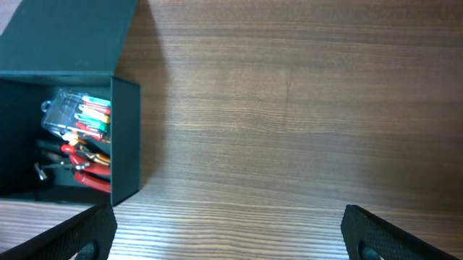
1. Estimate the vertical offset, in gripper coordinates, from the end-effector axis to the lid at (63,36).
Up by 2.1 inches
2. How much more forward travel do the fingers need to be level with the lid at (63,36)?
Roughly 11.6 inches
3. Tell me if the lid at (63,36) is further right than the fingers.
No
